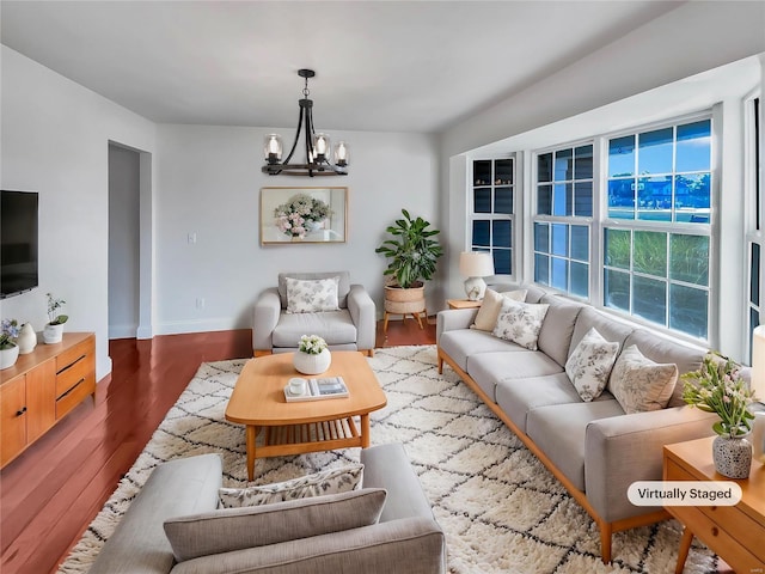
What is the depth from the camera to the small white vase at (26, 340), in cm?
297.1
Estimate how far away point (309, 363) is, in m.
3.158
